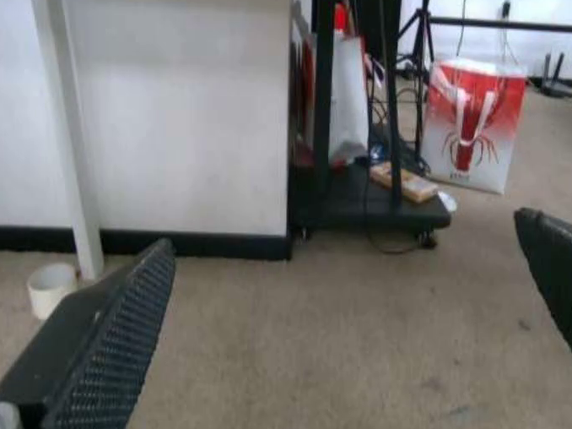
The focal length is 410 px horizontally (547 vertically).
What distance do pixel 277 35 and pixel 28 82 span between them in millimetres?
530

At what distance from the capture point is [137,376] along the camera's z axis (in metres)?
0.094

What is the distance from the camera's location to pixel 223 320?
2.722 ft

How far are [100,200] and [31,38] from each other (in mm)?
285

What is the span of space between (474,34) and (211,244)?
2.493m

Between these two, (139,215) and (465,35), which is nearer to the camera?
(139,215)

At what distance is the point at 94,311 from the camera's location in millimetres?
82

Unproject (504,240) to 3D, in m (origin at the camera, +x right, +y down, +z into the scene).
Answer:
(0.610, 0.055, 1.104)

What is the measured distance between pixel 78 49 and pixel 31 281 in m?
0.361

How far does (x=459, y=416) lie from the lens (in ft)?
2.128

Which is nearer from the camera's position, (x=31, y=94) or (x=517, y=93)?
(x=31, y=94)

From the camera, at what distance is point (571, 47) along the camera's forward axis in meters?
2.728

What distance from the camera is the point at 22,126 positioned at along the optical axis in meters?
0.916

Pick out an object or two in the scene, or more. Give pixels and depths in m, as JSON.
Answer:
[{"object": "little white cup", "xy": [51, 286], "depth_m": 0.843}, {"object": "white leg", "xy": [63, 88], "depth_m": 0.786}, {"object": "black stand", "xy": [324, 62], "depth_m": 0.969}]

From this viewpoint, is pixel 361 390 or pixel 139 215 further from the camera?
pixel 139 215

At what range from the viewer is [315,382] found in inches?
27.79

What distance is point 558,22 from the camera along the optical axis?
2.717 meters

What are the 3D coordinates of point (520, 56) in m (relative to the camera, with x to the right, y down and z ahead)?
(1.661, -0.834, 2.772)
